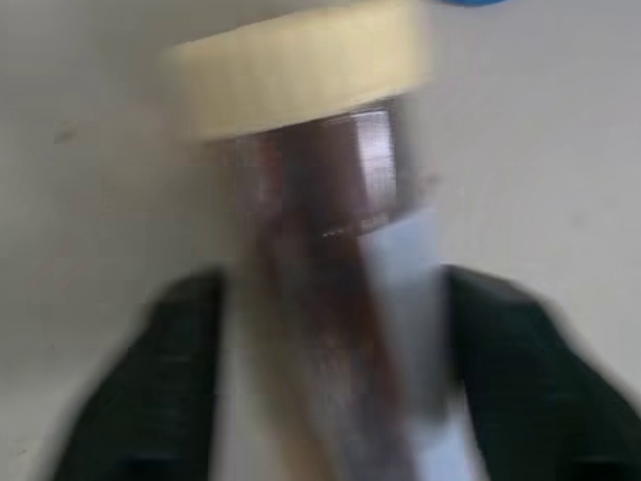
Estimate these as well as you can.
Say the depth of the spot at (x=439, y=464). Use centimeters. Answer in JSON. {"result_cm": 9.8}
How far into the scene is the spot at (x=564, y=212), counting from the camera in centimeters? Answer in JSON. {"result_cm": 12.5}
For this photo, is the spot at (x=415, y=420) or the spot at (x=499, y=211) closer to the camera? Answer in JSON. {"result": "spot at (x=415, y=420)"}
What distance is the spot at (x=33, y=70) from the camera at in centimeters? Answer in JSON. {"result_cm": 8.8}
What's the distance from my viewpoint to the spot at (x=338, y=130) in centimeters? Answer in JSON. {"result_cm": 8.1}
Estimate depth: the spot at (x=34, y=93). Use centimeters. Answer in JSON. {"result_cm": 8.9}
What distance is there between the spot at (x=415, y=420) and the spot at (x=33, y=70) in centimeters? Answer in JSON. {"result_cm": 8.4}
